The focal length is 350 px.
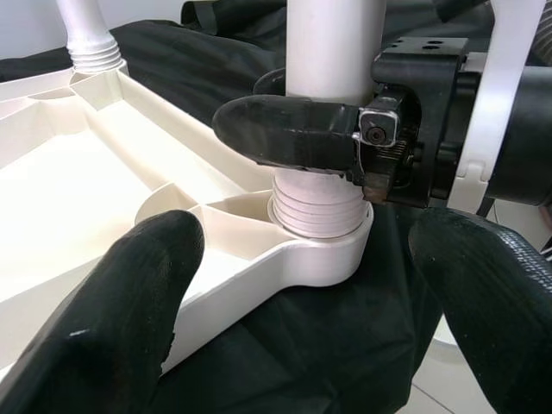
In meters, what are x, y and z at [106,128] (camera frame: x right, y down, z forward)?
(-0.130, -0.059, 0.264)

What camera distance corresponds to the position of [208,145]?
23.6 cm

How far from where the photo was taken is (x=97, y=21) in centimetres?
27.9

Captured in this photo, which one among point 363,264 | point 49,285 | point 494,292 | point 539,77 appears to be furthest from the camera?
point 363,264

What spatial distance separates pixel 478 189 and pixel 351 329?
0.093 meters

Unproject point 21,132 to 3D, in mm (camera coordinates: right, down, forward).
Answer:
(-191, -54, 258)

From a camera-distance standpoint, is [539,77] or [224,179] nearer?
[539,77]

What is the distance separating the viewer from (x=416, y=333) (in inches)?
6.83

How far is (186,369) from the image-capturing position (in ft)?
0.499

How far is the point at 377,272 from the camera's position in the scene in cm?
19.3

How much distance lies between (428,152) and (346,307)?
9.6 cm

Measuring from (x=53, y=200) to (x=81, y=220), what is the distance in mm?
33

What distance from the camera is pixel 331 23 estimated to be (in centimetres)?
11.7

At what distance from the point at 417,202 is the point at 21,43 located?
499 millimetres

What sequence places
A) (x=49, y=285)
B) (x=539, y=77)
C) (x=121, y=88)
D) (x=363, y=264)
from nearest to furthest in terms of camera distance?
1. (x=539, y=77)
2. (x=49, y=285)
3. (x=363, y=264)
4. (x=121, y=88)

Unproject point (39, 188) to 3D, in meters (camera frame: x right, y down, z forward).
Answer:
(-0.161, -0.011, 0.235)

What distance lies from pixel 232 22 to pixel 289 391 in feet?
1.517

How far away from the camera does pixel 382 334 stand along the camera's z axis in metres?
0.169

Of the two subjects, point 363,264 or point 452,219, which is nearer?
point 452,219

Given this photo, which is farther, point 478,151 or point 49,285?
point 49,285

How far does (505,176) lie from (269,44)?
16.91 inches

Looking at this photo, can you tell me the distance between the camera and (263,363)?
0.512 ft

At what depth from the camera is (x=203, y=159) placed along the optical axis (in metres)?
0.244
